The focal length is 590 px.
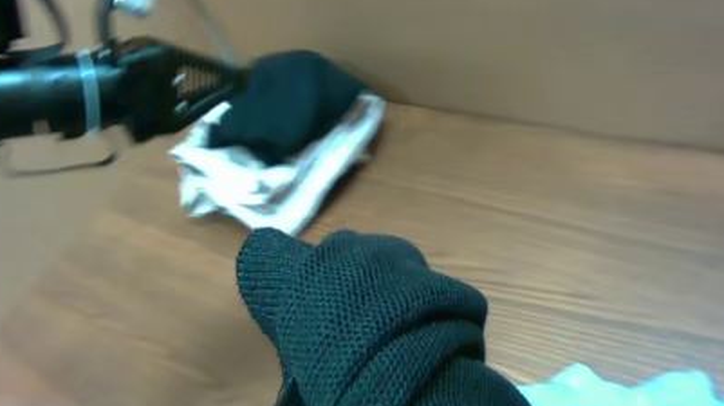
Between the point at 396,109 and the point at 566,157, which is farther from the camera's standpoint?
the point at 396,109

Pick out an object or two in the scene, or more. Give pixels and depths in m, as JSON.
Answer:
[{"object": "black garment", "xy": [367, 323], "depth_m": 0.084}]

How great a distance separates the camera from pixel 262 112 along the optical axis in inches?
33.27

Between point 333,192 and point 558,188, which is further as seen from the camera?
point 333,192

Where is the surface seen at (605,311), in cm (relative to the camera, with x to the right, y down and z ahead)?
(27.3, 12.1, 66.6)

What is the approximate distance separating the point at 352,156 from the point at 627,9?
1.356 feet

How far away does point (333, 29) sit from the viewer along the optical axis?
942 millimetres

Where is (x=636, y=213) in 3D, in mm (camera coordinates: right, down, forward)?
(339, 13, 735)

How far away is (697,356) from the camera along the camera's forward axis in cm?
60.5

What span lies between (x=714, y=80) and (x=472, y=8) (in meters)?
0.294

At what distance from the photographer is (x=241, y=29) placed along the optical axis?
1092mm

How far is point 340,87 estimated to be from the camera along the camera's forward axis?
873 mm

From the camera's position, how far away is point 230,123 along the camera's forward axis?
33.52 inches

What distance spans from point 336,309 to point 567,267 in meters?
0.680

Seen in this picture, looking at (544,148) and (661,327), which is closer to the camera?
(661,327)

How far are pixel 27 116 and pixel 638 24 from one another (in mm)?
617

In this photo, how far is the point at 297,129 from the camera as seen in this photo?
81.8 cm

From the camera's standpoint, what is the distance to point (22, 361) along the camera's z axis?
35.31 inches
